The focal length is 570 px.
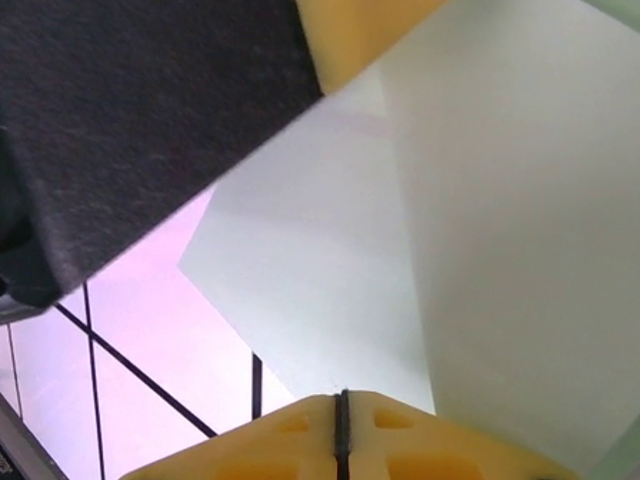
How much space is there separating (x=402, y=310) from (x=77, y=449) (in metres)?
0.22

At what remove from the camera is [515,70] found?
3.22 inches

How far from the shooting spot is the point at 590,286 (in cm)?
8.2

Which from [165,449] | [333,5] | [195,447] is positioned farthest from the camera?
[165,449]

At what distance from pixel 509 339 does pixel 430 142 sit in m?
0.04

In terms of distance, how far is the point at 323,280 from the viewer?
0.12 meters

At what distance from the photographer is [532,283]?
8.8cm

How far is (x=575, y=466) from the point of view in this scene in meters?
0.09

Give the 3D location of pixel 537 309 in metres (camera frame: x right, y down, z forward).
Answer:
(0.034, 0.011, 0.089)

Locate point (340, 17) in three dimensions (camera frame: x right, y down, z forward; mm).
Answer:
(2, -21, 53)

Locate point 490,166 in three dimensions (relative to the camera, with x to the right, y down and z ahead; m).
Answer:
(0.027, -0.012, 0.088)

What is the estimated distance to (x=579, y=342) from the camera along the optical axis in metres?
0.09

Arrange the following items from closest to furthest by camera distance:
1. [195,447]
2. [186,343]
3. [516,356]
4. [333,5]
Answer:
[333,5], [195,447], [516,356], [186,343]

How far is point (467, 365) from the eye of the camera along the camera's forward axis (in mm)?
100

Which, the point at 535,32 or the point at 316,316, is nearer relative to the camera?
the point at 535,32

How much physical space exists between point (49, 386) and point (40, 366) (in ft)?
0.04

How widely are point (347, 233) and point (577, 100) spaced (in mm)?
51

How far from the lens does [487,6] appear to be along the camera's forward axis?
0.08 meters

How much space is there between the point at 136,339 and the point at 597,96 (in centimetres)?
16.4

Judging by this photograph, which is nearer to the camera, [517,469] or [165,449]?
[517,469]

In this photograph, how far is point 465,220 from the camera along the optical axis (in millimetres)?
94

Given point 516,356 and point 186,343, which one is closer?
point 516,356
